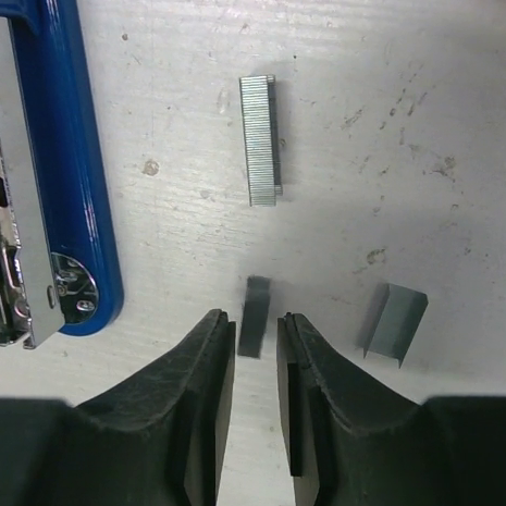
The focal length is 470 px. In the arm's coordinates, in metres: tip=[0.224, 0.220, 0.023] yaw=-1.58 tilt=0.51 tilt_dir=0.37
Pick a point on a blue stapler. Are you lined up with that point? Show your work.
Blue stapler: pixel (7, 42)
Spot straight below the gripper: (263, 297)
Gap right in the image ~ -0.066 m
Gap up in the image ~ 0.079 m
Image right, in the arm's axes = (cos(yaw), sin(yaw)) = (cos(-1.58), sin(-1.58)) = (-0.009, -1.000)
Image up, in the arm's axes = (-sin(yaw), cos(yaw)) = (1.000, -0.009)
Move = gap right * image right + gap up * image up = -0.066 * (-0.009, -1.000) + 0.079 * (1.000, -0.009) = (0.080, 0.065) m
Target = tip + move = (0.224, 0.220) + (0.080, 0.065) = (0.304, 0.285) m
Length of the move = sqrt(0.080**2 + 0.065**2) = 0.103 m
Lined up (within 0.02 m)? 0.103 >= 0.02, so no
